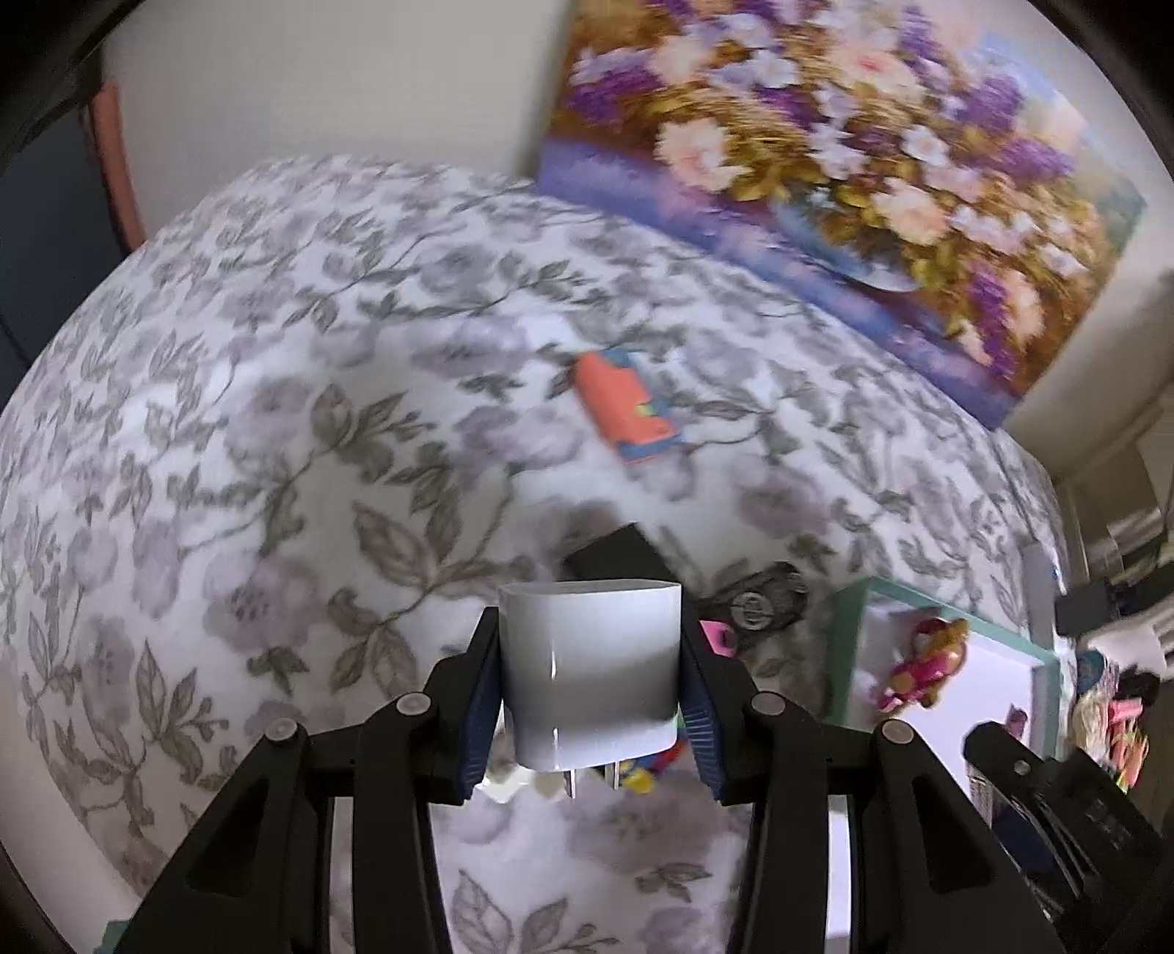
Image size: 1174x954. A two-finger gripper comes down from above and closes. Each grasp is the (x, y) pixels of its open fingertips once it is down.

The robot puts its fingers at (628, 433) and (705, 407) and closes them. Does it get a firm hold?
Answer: No

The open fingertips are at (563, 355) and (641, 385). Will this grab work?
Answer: No

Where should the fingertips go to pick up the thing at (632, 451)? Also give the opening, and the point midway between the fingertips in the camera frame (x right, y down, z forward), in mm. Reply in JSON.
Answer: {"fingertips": [[576, 454], [693, 420]], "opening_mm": 79, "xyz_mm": [31, -39, 254]}

